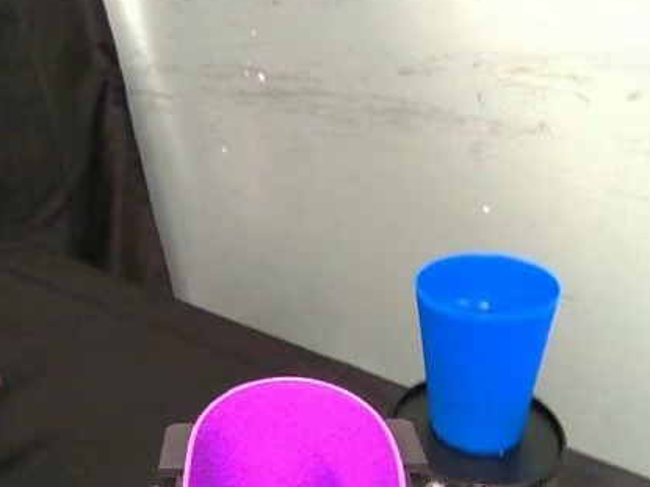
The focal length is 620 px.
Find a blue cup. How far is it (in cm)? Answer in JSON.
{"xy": [461, 313], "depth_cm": 25.9}
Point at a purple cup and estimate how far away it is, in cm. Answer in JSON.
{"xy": [295, 470], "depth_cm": 16.8}
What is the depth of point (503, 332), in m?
0.256
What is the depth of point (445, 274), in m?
0.307
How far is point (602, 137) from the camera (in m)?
0.599
